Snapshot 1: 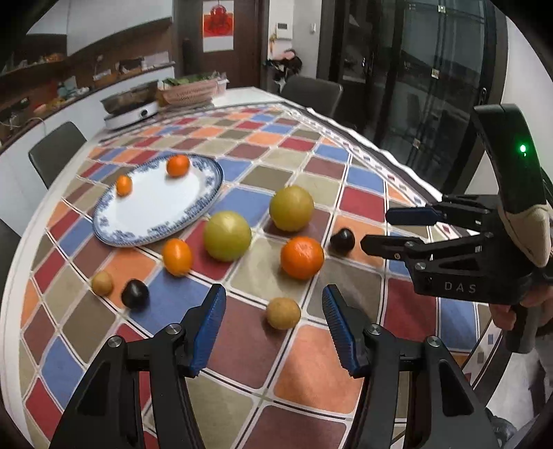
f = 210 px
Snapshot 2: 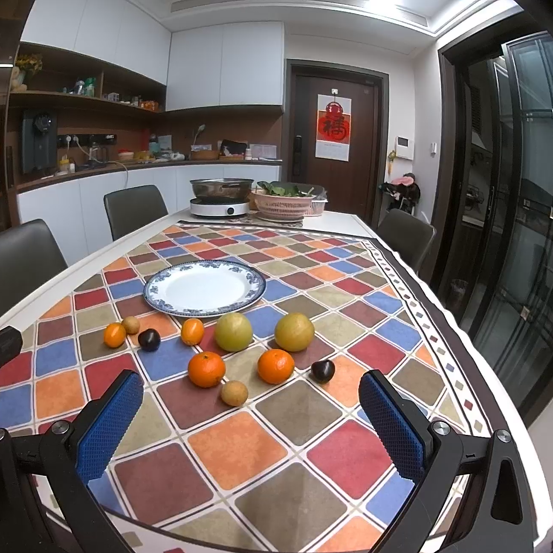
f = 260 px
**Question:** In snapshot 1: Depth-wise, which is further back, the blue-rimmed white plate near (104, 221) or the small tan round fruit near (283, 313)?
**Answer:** The blue-rimmed white plate is further away.

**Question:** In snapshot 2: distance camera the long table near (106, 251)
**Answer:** Its depth is about 25.7in.

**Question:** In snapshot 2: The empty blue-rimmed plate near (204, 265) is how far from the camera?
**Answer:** Around 21.5in.

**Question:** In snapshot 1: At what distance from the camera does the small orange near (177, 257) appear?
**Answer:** Maybe 7.1in.

